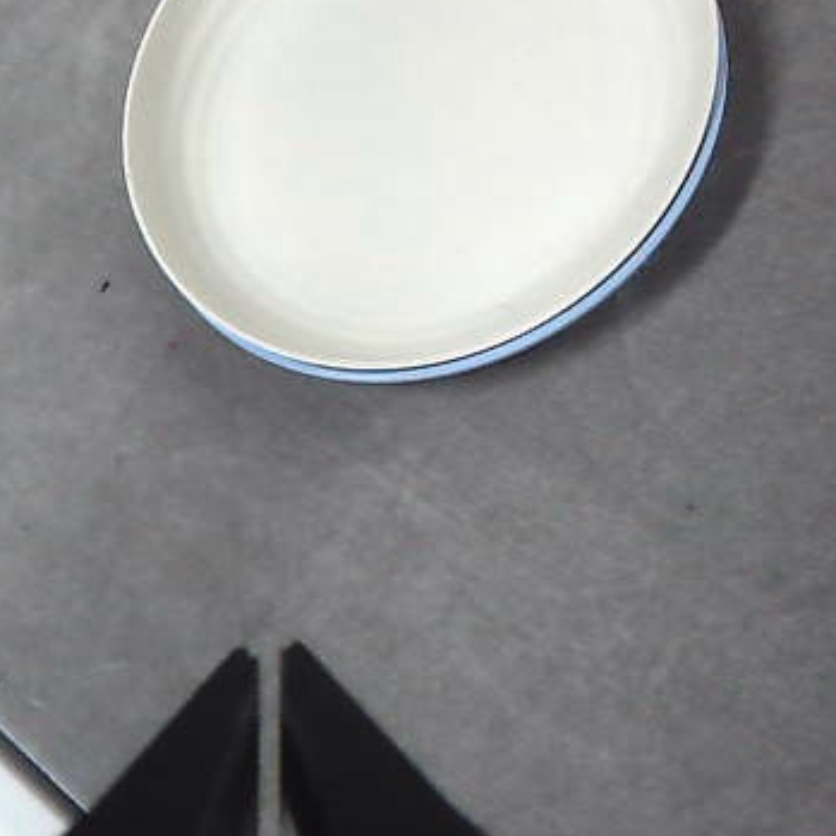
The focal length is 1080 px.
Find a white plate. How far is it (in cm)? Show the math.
Pixel: (427, 85)
Endpoints: (128, 114), (717, 114)
Size in the image = 717 − 128 = 589 px
Actual size ≈ 20.4 cm
Depth = focal length × actual size / size in the image = 1080 × 20.4 / 589 = 37.4 cm
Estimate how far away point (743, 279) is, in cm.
33.4
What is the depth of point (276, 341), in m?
0.363
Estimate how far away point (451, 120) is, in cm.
38.4
